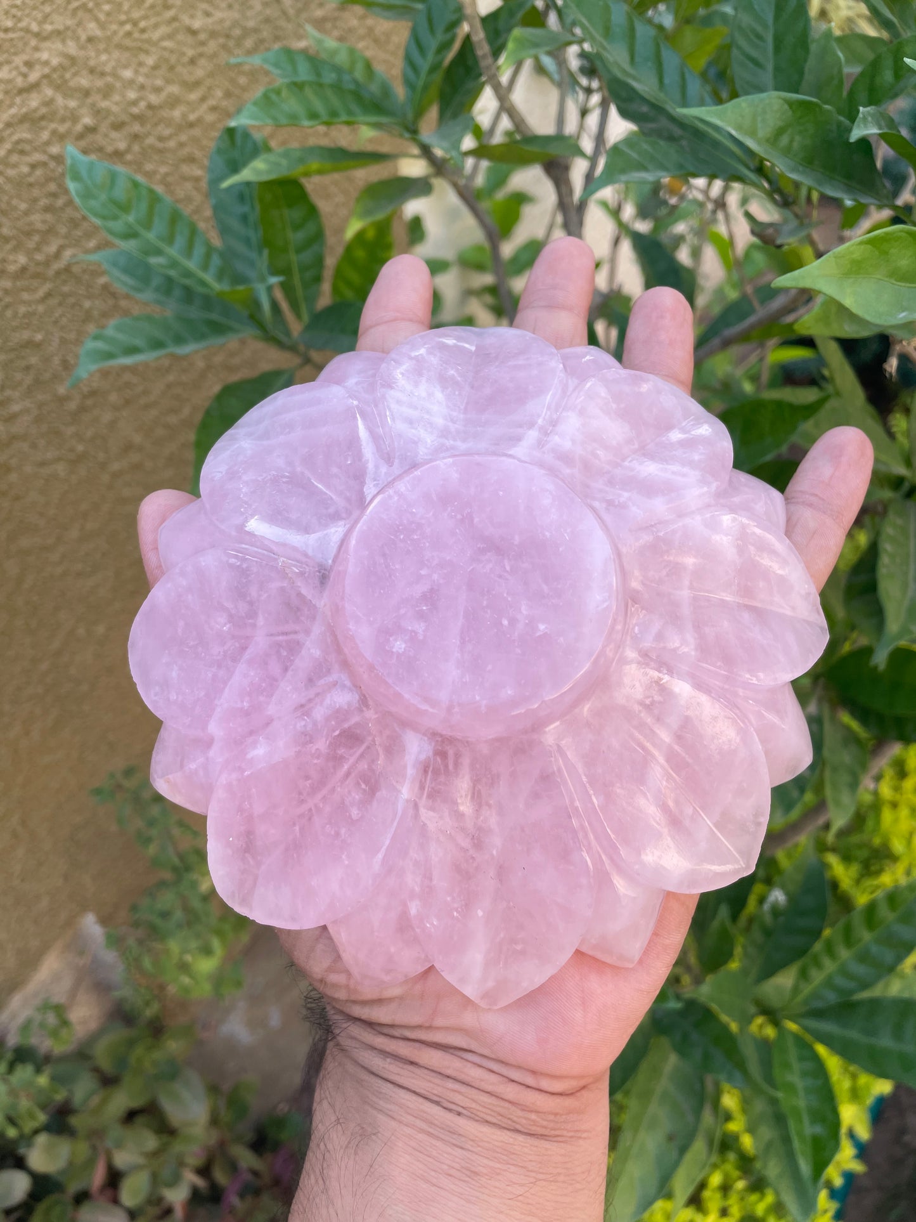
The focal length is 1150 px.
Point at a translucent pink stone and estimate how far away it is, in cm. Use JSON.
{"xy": [478, 660], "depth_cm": 24.8}
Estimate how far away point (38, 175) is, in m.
0.328
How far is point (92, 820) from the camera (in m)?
0.451
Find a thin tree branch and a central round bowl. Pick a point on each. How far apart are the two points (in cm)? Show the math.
Thin tree branch: pixel (483, 225), depth ≈ 35.2 cm
Central round bowl: pixel (477, 597), depth ≈ 25.1 cm
Difference in the image plane ≈ 11.5 cm
Depth difference = 35.2 − 25.1 = 10.1 cm
Distance = √(difference in the image plane² + depth difference²) = √(11.5² + 10.1²) = 15.3 cm
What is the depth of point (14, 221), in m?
0.327
